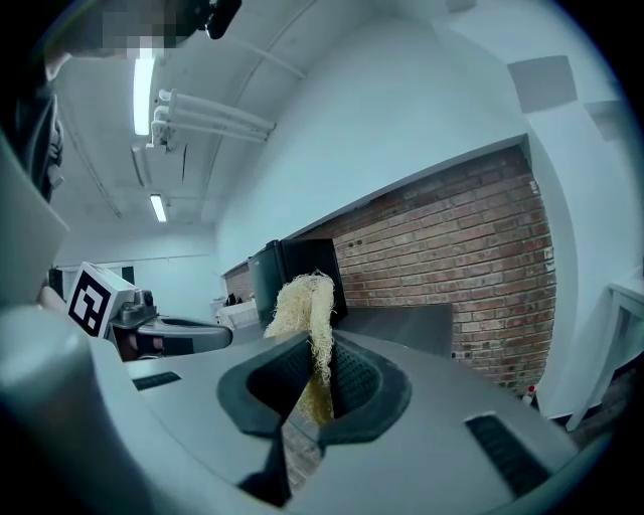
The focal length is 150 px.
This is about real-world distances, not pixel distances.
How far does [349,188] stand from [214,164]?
2.622 meters

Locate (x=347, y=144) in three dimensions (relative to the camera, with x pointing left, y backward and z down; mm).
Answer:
(-173, -850, -712)

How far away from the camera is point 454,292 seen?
0.621 m

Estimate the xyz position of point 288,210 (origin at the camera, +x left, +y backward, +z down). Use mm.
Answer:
(294, -1326, -394)

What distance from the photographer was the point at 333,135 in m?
0.917

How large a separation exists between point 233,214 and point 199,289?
224.4cm

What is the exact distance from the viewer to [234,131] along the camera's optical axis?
138.1 centimetres

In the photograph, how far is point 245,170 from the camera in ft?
6.932

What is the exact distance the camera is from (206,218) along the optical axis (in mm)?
3653

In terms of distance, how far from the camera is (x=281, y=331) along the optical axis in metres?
0.114

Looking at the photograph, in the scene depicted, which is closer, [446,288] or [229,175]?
[446,288]

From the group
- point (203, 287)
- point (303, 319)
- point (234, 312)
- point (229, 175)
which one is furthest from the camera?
point (203, 287)

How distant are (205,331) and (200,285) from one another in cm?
427.5

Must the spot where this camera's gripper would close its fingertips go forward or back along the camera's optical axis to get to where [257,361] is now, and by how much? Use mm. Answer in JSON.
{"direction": "back", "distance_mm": 50}

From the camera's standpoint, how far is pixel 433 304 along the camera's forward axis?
695 mm

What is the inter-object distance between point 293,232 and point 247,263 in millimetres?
1540

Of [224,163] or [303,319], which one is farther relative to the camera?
[224,163]

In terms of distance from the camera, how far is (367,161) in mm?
771

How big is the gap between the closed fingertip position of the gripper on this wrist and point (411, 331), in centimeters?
60.8

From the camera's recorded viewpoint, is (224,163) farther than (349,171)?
Yes

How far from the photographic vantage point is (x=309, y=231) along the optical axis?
1342mm

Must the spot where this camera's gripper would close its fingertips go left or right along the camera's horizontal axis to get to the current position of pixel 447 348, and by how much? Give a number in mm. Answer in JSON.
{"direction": "right", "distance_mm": 392}

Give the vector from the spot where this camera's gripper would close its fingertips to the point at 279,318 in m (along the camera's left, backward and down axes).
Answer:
(0.028, -0.013, 0.001)

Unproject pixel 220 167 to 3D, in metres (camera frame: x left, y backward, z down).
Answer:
(1.779, -2.199, -1.548)

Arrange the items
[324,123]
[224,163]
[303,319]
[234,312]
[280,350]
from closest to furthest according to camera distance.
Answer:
[280,350]
[303,319]
[324,123]
[234,312]
[224,163]

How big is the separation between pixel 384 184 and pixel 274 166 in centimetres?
127.7

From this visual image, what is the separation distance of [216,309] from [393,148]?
4177 mm
